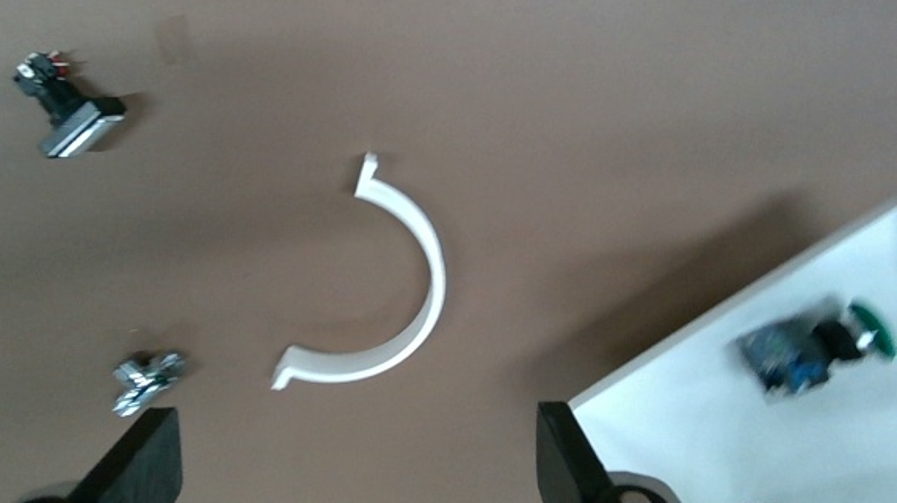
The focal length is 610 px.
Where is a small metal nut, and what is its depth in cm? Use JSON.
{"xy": [146, 384], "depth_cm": 46.6}
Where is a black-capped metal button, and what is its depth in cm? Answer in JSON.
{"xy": [63, 112], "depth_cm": 39.6}
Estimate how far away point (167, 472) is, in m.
0.143
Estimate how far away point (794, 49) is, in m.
0.419
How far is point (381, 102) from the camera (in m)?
0.421
